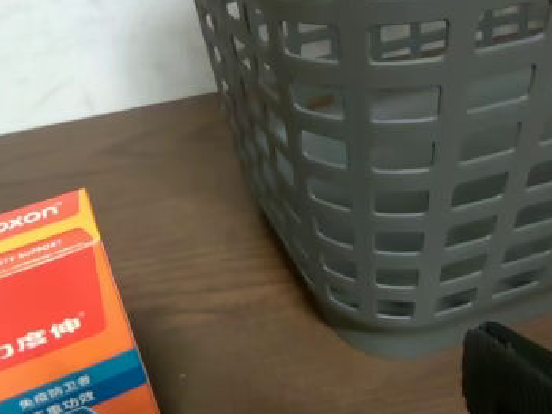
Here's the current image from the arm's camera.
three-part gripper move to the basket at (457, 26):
right: 7.5cm / up: 4.2cm / forward: 9.1cm
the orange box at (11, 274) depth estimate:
16.7cm
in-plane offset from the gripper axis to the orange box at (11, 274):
left: 6.6cm / down: 3.3cm
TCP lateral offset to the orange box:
left: 6.6cm
